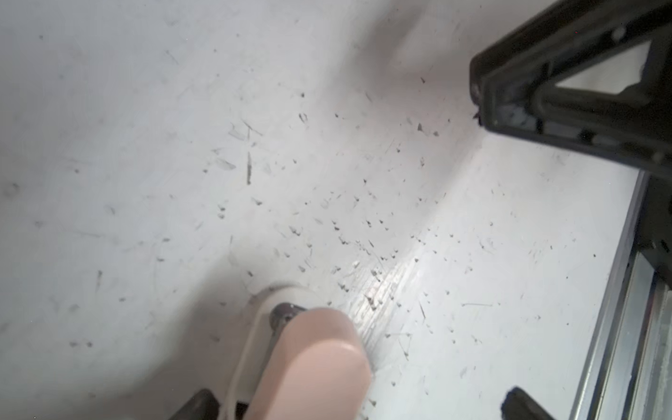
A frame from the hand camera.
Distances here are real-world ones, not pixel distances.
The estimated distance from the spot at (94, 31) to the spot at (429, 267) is 6 inches.
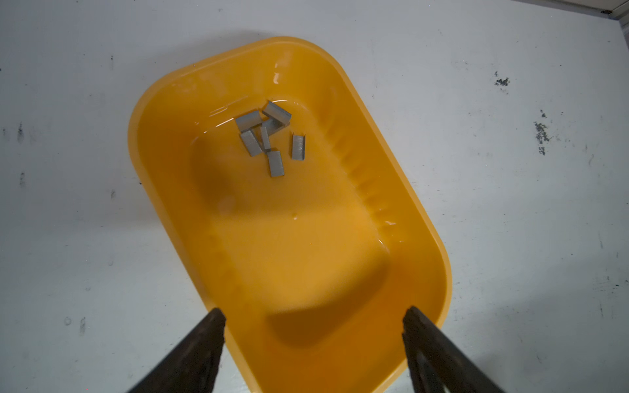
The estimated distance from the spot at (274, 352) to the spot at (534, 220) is 14 inches.
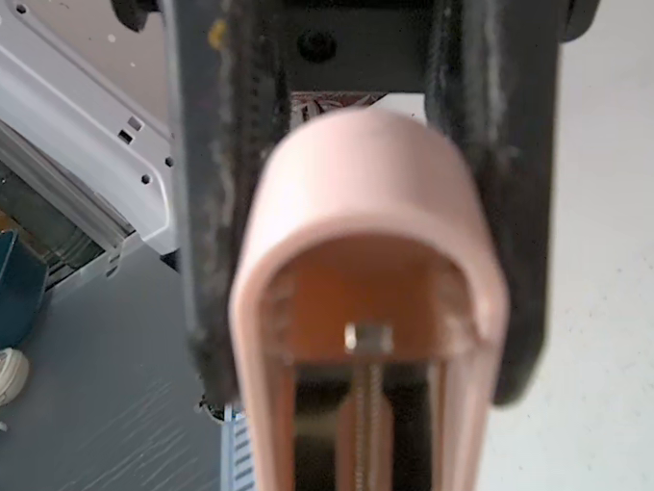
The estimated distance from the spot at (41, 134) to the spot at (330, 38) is 12 inches.
